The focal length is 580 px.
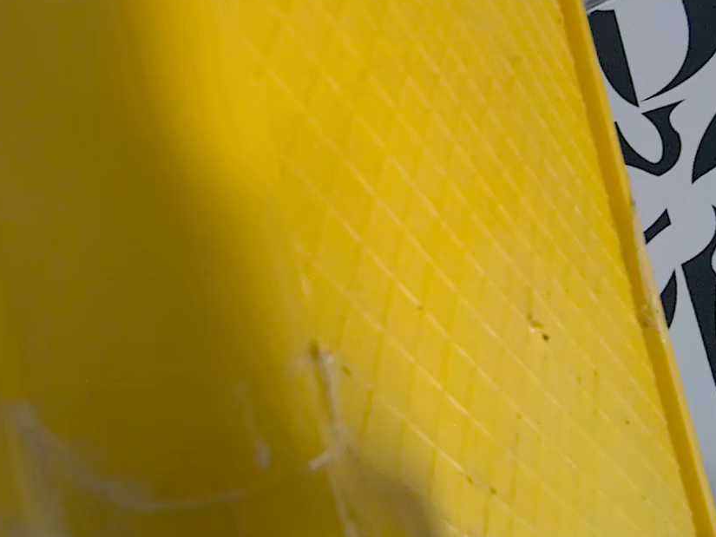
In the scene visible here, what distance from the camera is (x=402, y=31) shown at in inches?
4.78

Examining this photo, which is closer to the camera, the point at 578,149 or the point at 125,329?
the point at 125,329

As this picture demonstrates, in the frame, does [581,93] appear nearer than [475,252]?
No

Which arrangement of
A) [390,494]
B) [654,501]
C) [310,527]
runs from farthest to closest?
[654,501] → [390,494] → [310,527]

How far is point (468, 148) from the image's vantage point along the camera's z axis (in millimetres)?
138

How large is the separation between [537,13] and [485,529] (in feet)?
0.463

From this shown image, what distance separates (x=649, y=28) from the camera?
746 millimetres

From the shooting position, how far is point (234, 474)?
74 mm

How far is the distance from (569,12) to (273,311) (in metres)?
0.177

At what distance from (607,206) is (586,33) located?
0.177 ft

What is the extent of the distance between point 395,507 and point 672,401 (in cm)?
15.5

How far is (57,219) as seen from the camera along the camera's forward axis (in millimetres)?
90

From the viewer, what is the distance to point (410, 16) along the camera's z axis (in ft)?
0.412

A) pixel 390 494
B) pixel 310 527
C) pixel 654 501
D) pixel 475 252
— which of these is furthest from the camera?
pixel 654 501

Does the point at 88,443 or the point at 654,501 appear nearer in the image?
the point at 88,443

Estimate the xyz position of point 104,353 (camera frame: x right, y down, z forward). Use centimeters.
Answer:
(-4.1, 1.3, 8.9)

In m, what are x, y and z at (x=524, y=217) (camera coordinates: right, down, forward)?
(0.039, -0.012, 0.157)

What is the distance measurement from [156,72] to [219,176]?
0.049 ft

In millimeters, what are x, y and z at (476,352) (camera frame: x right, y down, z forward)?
(22, 16, 125)

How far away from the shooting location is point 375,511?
0.294 ft

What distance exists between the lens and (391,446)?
96 mm

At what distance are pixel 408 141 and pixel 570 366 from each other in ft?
0.255

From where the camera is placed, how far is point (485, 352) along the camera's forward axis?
0.128m
